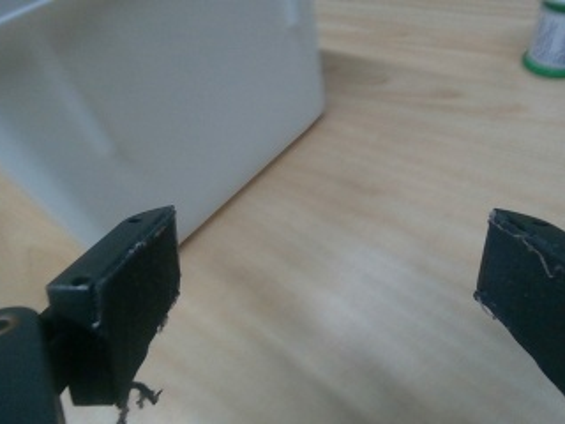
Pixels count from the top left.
> Not the pixel distance, the real one: how far is the surface at (380,205) from the surface at (207,251)?
Somewhere around 0.088 m.
> What depth would a depth sensor at the camera report for the surface at (207,251)?
0.190 m from the camera.
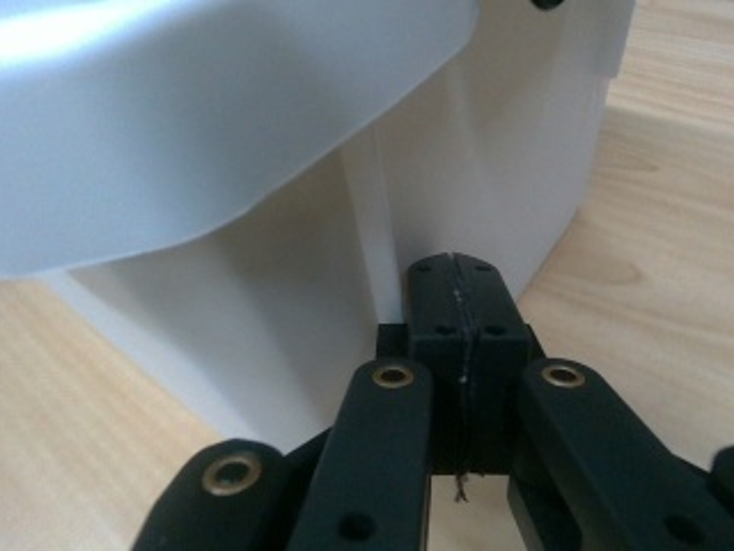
> Not the pixel distance, the real one: how far is the surface at (434,175) from the surface at (276,400)?
Somewhere around 0.052 m.
> What depth would a depth sensor at the camera report for the surface at (276,400)?
0.096 m from the camera.
